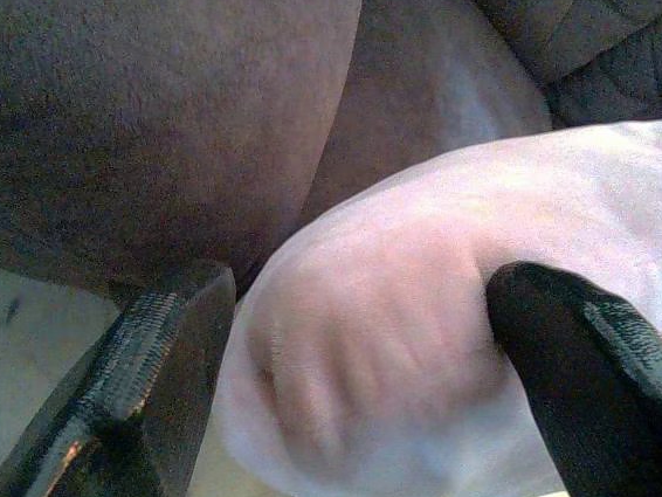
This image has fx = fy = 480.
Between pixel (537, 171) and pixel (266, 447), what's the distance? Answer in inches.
4.0

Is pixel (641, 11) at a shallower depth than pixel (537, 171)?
No.

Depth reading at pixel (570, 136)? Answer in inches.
6.1

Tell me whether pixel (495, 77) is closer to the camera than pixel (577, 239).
No.

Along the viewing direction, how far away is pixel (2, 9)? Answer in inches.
4.9

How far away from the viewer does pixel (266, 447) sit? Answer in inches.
4.2

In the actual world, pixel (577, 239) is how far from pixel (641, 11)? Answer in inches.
30.1

